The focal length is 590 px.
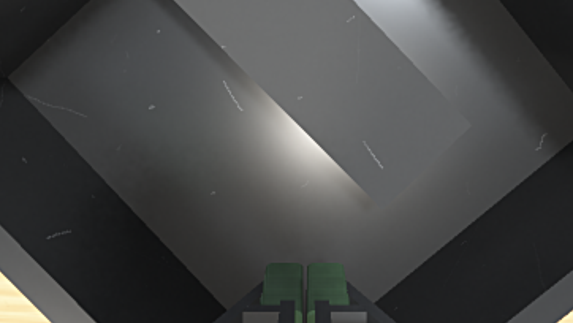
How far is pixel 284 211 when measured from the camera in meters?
0.15

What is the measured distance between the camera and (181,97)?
5.87 inches

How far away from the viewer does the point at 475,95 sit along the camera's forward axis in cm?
14.6

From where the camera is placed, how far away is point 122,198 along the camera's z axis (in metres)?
0.15

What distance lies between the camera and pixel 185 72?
0.15 meters

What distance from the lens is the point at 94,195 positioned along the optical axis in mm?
143

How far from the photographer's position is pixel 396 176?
0.13 m

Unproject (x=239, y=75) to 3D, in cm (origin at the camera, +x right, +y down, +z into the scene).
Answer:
(-1.2, -2.2, 14.8)

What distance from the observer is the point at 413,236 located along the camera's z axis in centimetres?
15.2

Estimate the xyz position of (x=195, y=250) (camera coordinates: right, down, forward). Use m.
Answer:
(-0.024, 0.023, 0.156)

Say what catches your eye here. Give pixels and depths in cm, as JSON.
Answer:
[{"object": "block", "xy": [301, 38], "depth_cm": 13.0}, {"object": "bin", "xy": [222, 184], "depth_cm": 15.2}]
